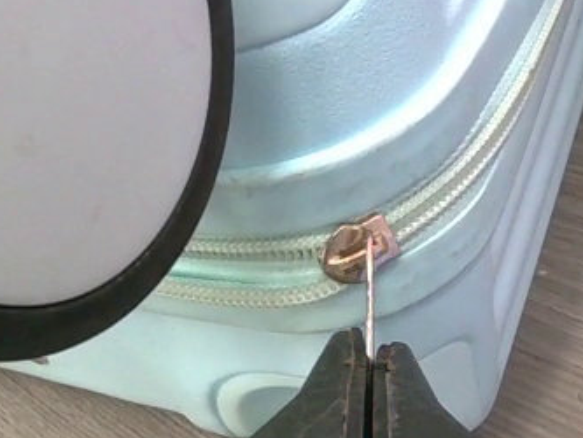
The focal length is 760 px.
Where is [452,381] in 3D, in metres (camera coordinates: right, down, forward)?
(0.043, 0.043, 0.198)

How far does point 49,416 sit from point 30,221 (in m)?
0.224

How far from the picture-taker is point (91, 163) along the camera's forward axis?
10.2 centimetres

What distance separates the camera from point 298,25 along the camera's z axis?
12.2cm

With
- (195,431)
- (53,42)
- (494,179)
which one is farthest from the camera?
(195,431)

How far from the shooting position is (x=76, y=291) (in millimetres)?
103

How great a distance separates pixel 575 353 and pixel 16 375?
220 millimetres

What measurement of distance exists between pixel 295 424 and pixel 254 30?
62 millimetres

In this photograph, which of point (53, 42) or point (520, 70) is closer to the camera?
point (53, 42)

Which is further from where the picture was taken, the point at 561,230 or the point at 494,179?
the point at 561,230

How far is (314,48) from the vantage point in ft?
0.407

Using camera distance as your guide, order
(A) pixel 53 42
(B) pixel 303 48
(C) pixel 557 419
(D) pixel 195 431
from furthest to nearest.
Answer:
(D) pixel 195 431 > (C) pixel 557 419 > (B) pixel 303 48 > (A) pixel 53 42

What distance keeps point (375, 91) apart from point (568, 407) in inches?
6.05

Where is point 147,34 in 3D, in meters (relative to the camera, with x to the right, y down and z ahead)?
(-0.019, -0.024, 0.105)

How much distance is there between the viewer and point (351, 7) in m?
0.122

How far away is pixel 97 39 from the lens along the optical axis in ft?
0.326

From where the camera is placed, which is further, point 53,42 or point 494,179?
point 494,179

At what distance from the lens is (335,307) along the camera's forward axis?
0.153 m

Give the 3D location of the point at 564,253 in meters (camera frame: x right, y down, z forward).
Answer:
(0.104, 0.013, 0.278)

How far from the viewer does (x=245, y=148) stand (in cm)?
13.3

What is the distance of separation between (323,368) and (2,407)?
0.739ft

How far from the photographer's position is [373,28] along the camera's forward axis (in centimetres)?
12.5
